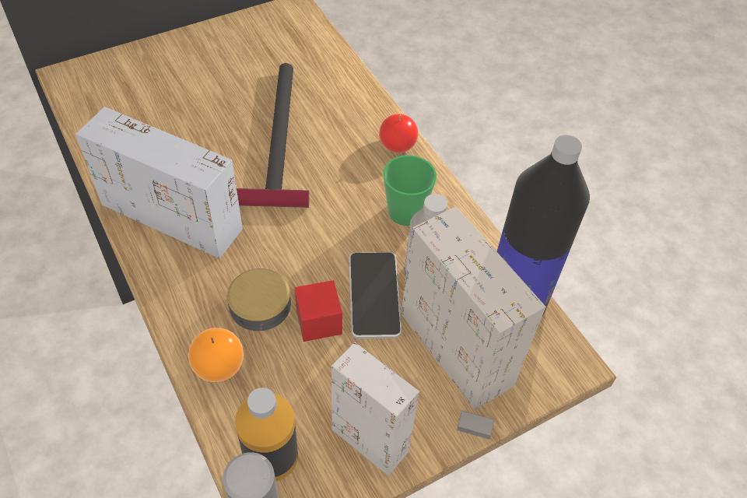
Input: Would the cube near (318, 310) make it through a 11 cm-wide passage?
Output: yes
Input: Can you tell how far the box near (372, 408) is from the camera? In cm, please. Leave out the unit.
Output: 84.1
Input: Could you check which is nearer to the camera, the cup or the bottle near (268, 429)?
Output: bottle
